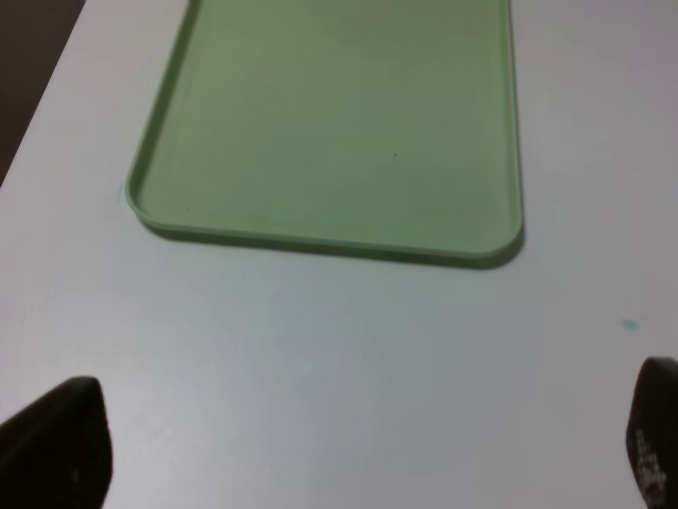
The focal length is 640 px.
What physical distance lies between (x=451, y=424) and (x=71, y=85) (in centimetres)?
37.9

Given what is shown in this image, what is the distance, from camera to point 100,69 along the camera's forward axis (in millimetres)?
514

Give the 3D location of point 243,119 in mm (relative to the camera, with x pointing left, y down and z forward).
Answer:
(71, -99, 483)

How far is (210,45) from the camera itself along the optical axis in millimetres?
526

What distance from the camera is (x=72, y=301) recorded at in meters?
0.404

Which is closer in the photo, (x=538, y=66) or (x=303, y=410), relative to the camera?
(x=303, y=410)

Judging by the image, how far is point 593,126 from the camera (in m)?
0.487

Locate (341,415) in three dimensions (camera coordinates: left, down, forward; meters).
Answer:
(-0.002, 0.093, 0.367)

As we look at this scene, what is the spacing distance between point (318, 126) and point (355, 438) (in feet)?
0.760

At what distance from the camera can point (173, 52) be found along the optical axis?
51.0cm

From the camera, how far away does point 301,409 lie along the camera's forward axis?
14.52 inches

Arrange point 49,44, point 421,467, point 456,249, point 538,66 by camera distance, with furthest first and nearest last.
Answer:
point 49,44 > point 538,66 > point 456,249 > point 421,467

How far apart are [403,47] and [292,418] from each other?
1.036 ft

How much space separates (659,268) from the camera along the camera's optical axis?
0.422 metres

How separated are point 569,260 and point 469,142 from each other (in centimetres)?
11.3

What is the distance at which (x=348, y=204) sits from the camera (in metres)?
0.443

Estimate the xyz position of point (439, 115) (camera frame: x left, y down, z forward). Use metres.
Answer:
(-0.077, -0.103, 0.487)

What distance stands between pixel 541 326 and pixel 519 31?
0.897 ft

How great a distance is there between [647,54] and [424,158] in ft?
0.725

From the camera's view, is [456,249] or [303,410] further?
[456,249]

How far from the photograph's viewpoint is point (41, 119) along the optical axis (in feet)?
1.591

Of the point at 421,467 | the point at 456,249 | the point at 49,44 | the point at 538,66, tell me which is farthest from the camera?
the point at 49,44

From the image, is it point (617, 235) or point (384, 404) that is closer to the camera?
point (384, 404)
